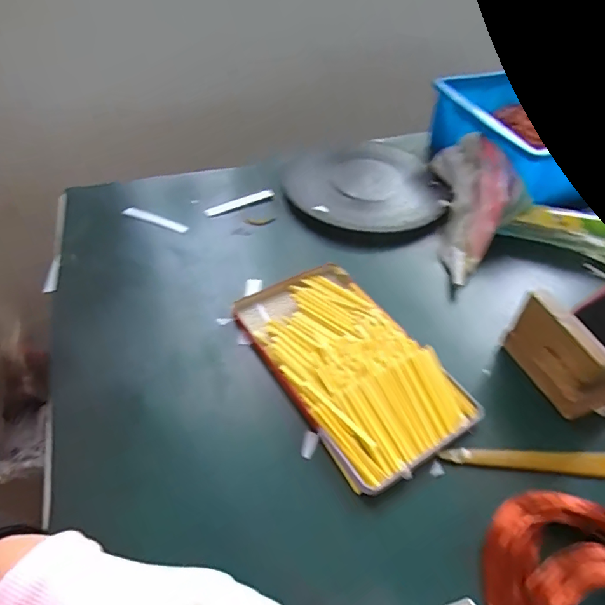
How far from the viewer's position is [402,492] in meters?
0.323

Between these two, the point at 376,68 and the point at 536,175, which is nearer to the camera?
the point at 536,175

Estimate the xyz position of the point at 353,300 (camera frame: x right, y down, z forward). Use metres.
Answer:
(0.047, -0.002, 0.430)

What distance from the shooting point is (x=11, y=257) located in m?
0.901

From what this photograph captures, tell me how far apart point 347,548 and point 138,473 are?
0.156 metres

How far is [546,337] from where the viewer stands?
1.198 ft

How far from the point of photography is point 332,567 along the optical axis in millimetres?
295

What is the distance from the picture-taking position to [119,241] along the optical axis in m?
0.490

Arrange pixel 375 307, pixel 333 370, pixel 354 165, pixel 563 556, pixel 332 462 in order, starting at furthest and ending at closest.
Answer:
pixel 354 165, pixel 375 307, pixel 333 370, pixel 332 462, pixel 563 556

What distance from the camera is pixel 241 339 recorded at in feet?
1.338

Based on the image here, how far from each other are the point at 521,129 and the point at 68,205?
56.0cm

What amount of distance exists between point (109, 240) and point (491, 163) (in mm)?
429

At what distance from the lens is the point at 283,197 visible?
54.5cm

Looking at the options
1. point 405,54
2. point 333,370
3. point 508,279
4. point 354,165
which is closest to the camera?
point 333,370

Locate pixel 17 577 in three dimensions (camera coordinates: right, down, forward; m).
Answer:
(-0.128, 0.124, 0.208)

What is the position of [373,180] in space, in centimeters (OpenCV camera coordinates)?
(8.8, -15.0, 57.4)

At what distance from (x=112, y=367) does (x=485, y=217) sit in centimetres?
38.6

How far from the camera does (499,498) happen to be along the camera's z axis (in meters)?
0.318

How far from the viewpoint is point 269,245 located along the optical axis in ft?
1.627

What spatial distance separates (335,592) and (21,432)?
35.80 inches

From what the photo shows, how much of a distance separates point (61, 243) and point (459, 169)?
45.2cm

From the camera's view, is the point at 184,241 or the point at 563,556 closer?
the point at 563,556

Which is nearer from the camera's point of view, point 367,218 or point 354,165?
point 367,218
